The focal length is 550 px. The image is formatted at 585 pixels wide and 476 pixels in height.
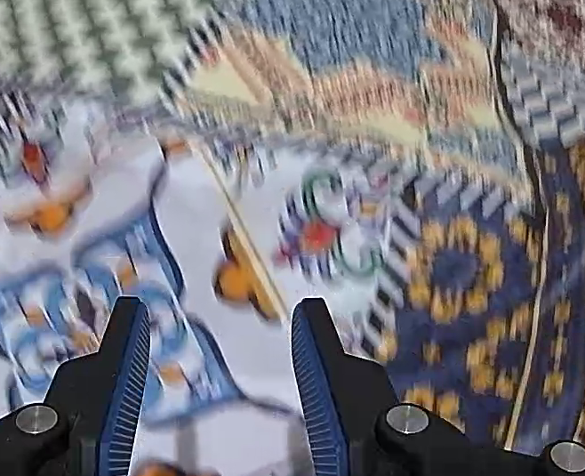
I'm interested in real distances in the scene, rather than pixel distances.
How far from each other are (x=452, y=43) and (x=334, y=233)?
0.189m

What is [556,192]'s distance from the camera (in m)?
0.243

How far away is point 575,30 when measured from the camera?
1.411 ft

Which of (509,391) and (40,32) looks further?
(40,32)

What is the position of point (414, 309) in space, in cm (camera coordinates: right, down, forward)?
(4.8, 2.8, 21.2)

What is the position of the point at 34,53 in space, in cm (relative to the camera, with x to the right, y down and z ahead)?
(-13.3, -9.5, 25.2)

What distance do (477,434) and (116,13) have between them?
10.17 inches

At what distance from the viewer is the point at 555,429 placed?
159 mm

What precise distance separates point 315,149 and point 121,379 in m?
0.156

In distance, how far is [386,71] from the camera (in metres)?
0.278

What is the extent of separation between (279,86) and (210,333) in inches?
4.71

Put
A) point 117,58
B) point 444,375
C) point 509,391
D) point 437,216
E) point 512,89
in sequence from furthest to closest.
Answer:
1. point 512,89
2. point 117,58
3. point 437,216
4. point 444,375
5. point 509,391

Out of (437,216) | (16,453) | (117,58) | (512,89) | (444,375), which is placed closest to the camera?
(16,453)

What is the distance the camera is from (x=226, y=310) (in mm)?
214

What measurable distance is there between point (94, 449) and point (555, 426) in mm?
149

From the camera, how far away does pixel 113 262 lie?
0.217m

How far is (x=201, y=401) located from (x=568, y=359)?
5.34 inches

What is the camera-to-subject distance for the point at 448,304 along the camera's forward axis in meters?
0.210

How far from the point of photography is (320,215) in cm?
22.1

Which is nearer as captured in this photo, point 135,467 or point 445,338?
point 135,467

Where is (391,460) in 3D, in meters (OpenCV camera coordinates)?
(0.016, 0.033, 0.077)

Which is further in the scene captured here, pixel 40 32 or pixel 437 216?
pixel 40 32

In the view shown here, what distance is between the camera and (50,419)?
7.4cm
